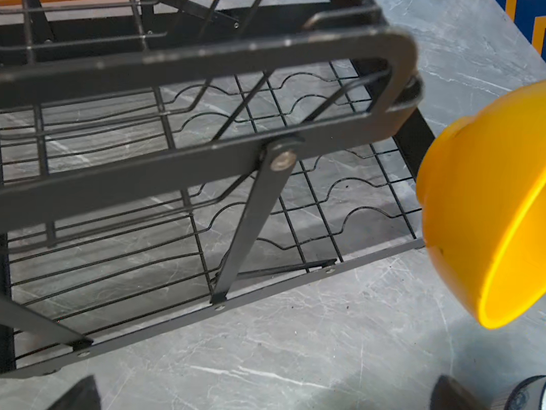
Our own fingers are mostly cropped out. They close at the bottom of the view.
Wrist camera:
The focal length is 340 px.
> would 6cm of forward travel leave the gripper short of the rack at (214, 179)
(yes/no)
no
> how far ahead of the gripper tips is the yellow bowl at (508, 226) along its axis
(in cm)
3.8
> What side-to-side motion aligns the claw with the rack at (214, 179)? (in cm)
left by 1.5
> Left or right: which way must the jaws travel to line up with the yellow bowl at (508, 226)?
right
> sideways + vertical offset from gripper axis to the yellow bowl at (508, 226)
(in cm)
right by 8.3 / up by 2.9
